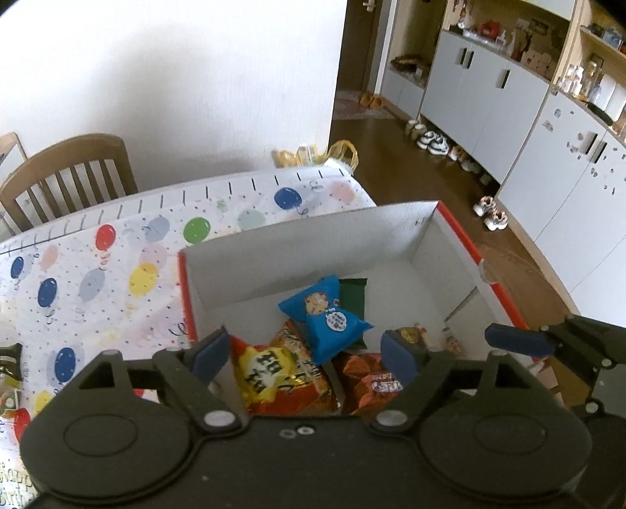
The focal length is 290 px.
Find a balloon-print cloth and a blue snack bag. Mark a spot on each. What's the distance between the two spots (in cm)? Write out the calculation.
Balloon-print cloth: at (90, 281), depth ≈ 31.9 cm
Blue snack bag: at (320, 296), depth ≈ 28.2 cm
Offset across the image ≈ 31.1 cm
Depth offset = 31.9 - 28.2 = 3.7 cm
Straight-line distance = sqrt(offset across the image^2 + depth offset^2) = sqrt(31.1^2 + 3.7^2) = 31.3 cm
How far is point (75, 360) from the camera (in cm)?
25.4
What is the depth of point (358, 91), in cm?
253.8
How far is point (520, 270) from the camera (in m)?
0.362
